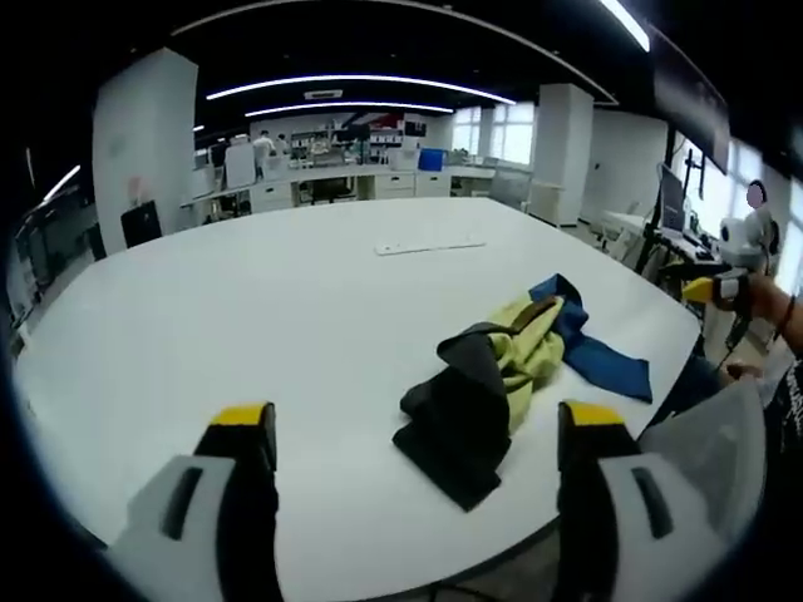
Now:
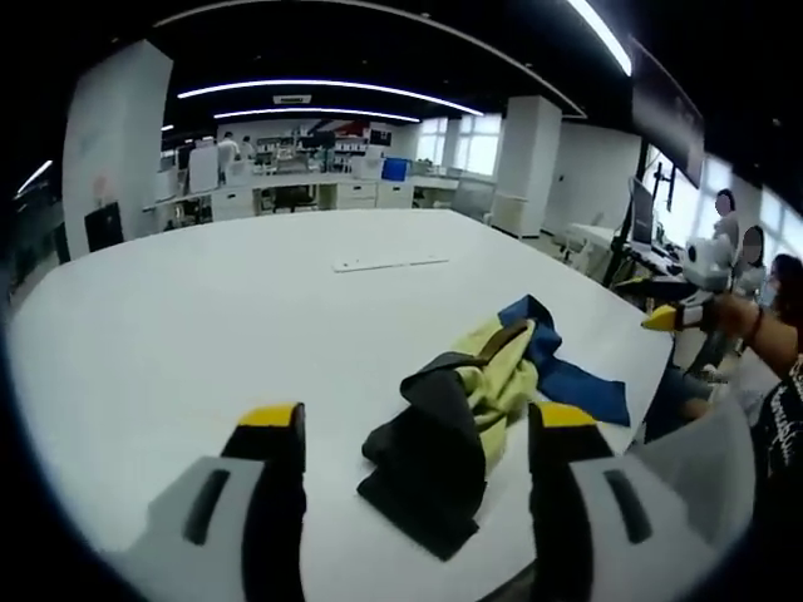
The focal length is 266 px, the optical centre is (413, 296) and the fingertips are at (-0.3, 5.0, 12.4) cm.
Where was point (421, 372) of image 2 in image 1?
[457, 336]
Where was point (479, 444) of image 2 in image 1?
[506, 402]
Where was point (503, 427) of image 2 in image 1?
[529, 391]
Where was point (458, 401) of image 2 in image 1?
[488, 363]
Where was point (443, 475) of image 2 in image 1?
[472, 429]
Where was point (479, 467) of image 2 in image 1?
[504, 423]
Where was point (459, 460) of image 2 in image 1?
[487, 415]
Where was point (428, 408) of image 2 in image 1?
[462, 367]
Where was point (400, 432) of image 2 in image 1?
[436, 389]
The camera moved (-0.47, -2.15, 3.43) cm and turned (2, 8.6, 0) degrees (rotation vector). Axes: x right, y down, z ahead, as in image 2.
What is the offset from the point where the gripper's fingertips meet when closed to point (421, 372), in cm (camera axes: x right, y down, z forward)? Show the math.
Match in image 1: (457, 336)
Lens distortion: small
With the camera's turn undone = (457, 336) rotated by (-2, -8.6, 0) degrees = (417, 345)
Disparity in y = 345 − 372 = -27 px
Pixels from centre = 345 − 296 = 49 px
Depth = (focal length × move down − pixels from centre × move ahead) ÷ disparity = (266 × (-2.15) − 49 × 3.43) ÷ (-27) = (-571.9 − 168.07) ÷ (-27) = -739.97 ÷ (-27) = 27.4 cm
Right of the camera ≈ 0.9 cm
Down from the camera ≈ 8.1 cm
From the fingertips = (right, down, depth) − fingertips = (0.9, 8.1, 27.4) − (-0.3, 5.0, 12.4) = (1.2, 3.1, 15.0) cm
Between the fingers? no
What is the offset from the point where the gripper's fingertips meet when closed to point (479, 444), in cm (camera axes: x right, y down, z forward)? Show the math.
Match in image 1: (506, 402)
Lens distortion: too large to triangulate
Depth by eye ≈ 18.7 cm
Right of the camera ≈ 5.4 cm
Down from the camera ≈ 12.1 cm
From the fingertips = (right, down, depth) − fingertips = (5.4, 12.1, 18.7) − (-0.3, 5.0, 12.4) = (5.7, 7.1, 6.3) cm
Between the fingers? no
